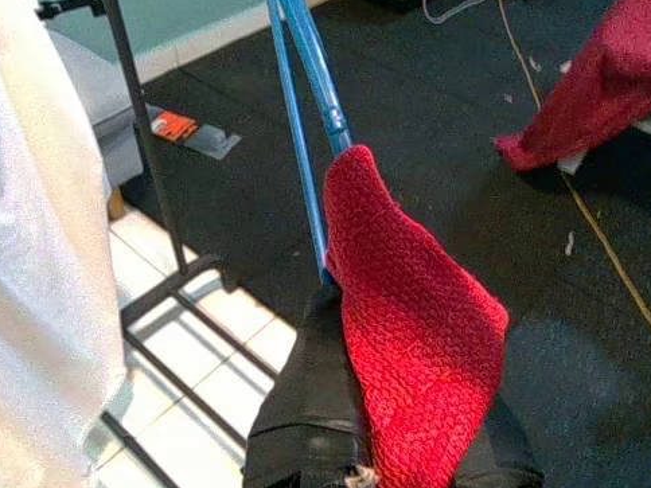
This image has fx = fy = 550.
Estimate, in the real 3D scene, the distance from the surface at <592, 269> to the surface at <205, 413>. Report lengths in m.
approx. 0.793 metres

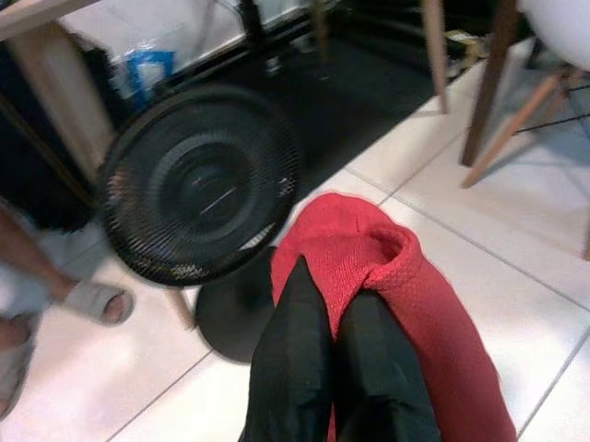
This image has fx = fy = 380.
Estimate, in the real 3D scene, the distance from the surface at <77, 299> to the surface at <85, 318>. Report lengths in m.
approx. 0.066 metres

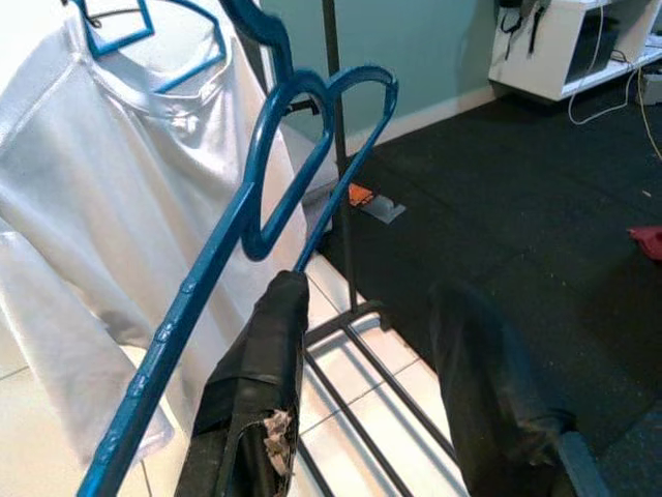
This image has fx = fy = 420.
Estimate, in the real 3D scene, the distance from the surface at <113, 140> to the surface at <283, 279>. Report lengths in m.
approx. 0.312 metres

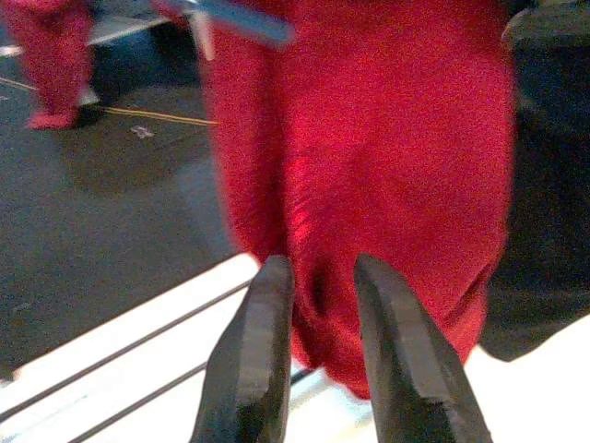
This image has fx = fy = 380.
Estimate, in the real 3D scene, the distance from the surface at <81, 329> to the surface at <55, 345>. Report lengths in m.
approx. 0.057 metres

